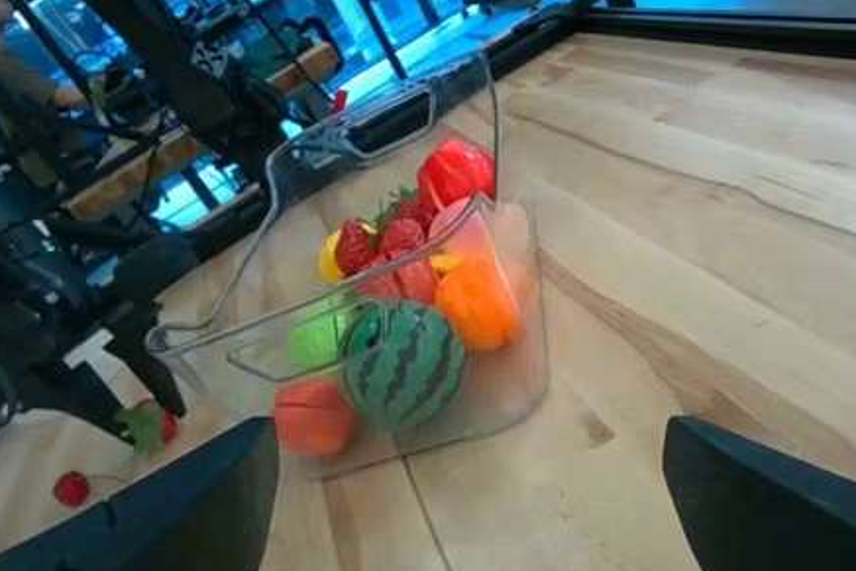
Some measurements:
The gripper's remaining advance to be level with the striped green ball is 17cm.
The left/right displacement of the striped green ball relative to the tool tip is 2cm to the left.
